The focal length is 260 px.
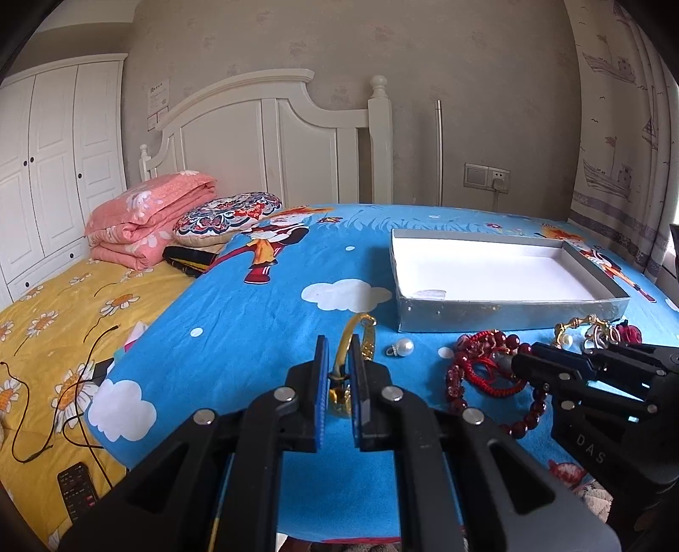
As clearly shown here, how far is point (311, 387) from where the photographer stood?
86 millimetres

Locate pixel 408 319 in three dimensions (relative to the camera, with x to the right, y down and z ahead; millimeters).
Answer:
(54, 31, 195)

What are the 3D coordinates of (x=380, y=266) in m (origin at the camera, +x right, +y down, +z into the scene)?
(0.050, -0.016, 0.311)

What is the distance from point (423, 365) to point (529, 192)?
924mm

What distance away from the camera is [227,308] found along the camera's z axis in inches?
9.67

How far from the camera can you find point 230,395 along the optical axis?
0.153 m

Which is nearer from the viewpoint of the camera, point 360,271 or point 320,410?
point 320,410

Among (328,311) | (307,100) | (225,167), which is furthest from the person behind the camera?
(225,167)

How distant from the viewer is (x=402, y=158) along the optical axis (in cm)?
85.0

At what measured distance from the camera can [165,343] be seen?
196mm

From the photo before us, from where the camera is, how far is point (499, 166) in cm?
73.6

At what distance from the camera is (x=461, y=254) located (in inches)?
12.39

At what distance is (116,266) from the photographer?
816 millimetres

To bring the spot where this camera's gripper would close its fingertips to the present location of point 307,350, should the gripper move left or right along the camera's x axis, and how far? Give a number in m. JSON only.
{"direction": "left", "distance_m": 0.023}

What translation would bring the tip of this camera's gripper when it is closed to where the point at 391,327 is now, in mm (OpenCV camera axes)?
(44, 5, 81)

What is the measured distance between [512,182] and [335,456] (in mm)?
985

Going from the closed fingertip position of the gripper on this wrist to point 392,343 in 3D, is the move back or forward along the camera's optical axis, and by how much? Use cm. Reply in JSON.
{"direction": "forward", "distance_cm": 6.4}

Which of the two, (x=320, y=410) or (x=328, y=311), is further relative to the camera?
(x=328, y=311)

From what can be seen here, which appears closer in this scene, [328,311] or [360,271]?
[328,311]

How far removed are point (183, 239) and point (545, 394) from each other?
81.5cm

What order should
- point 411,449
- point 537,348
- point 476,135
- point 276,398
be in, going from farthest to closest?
point 476,135, point 537,348, point 276,398, point 411,449

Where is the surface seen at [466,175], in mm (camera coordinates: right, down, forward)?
(452, -369, 795)

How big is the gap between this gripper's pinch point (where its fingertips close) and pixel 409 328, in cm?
9.0

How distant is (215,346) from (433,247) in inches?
10.91

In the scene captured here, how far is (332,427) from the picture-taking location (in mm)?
134

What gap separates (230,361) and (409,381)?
13.1 cm

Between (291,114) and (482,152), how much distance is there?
28.27 inches
